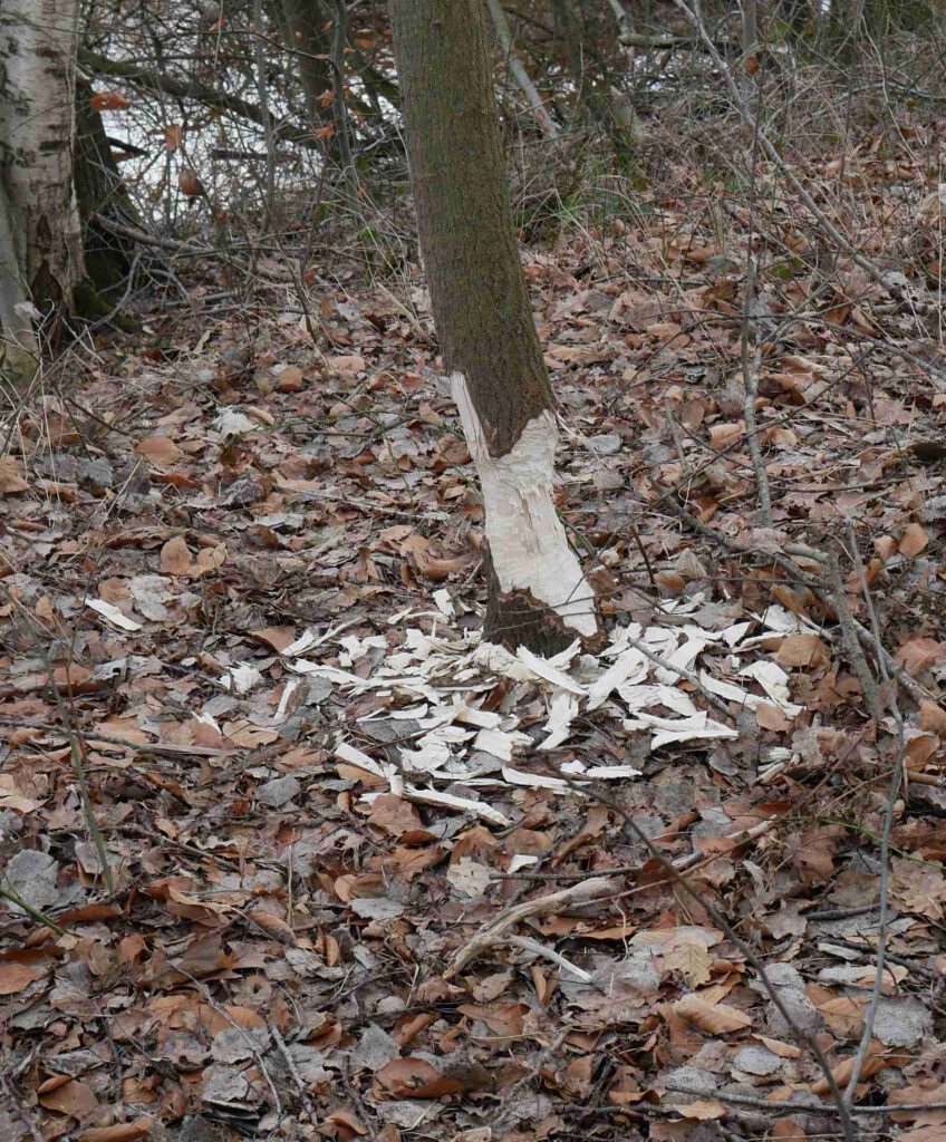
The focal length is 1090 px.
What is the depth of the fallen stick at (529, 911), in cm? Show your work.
Endpoints: (443, 975), (622, 884)
Physical size ≈ 44.4 cm
Size in pixels = √((622 − 443)² + (975 − 884)²) = 201 px
Depth = focal length × physical size ÷ size in pixels = 1090 × 44.4 ÷ 201 = 240.8 cm
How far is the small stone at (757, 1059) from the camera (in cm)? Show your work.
Endpoints: (734, 1056), (783, 1065)
Physical size ≈ 9.4 cm
Size in pixels = √((783 − 734)² + (1065 − 1056)²) = 50 px
Depth = focal length × physical size ÷ size in pixels = 1090 × 9.4 ÷ 50 = 204.9 cm
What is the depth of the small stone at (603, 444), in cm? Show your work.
Endpoints: (586, 447), (622, 443)
Physical size ≈ 15.2 cm
Size in pixels = √((622 − 586)² + (447 − 443)²) = 36 px
Depth = focal length × physical size ÷ size in pixels = 1090 × 15.2 ÷ 36 = 460.2 cm
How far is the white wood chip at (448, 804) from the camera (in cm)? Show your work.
Endpoints: (401, 791), (509, 821)
Physical size ≈ 29.0 cm
Size in pixels = √((509 − 401)² + (821 − 791)²) = 112 px
Depth = focal length × physical size ÷ size in pixels = 1090 × 29.0 ÷ 112 = 282.2 cm
